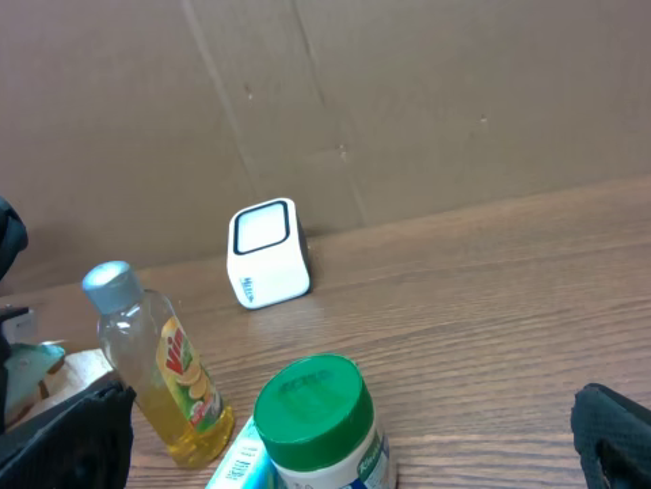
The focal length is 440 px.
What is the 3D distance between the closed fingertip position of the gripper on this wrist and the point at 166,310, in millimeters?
260

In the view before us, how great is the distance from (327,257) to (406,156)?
0.175m

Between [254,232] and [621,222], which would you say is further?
[254,232]

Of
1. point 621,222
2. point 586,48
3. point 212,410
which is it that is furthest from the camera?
point 586,48

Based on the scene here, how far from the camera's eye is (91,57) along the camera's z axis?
642mm

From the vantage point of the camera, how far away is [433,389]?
333mm

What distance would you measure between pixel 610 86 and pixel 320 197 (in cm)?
40.2

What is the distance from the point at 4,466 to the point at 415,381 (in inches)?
12.45

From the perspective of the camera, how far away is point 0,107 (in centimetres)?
72.2

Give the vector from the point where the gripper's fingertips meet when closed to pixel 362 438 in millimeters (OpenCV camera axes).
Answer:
(12, 70, 143)

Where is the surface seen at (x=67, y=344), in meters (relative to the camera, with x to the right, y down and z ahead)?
(-0.348, 0.135, 0.624)

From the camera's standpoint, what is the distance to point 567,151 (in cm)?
53.8

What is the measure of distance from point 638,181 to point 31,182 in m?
0.924

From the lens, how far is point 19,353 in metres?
0.391

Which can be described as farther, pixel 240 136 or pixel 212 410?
pixel 240 136

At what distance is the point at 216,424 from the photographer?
0.347 meters

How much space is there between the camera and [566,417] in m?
0.273

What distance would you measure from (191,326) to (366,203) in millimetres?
290

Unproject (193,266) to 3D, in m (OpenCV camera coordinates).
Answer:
(-0.213, 0.036, 0.736)

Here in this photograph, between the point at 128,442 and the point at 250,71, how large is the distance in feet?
1.864

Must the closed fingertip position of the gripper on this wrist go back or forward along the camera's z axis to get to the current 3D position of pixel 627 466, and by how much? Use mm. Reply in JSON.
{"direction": "back", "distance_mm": 22}

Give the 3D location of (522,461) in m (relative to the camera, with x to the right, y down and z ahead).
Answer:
(0.121, 0.133, 0.259)

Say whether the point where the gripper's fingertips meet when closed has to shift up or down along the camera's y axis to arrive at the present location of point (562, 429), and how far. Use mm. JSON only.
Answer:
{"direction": "down", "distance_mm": 84}

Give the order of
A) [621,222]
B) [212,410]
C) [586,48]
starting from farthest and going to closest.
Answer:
[586,48] > [621,222] > [212,410]

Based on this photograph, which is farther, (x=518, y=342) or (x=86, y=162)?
(x=86, y=162)

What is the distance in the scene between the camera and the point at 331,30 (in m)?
0.543

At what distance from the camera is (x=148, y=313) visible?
31.2 cm
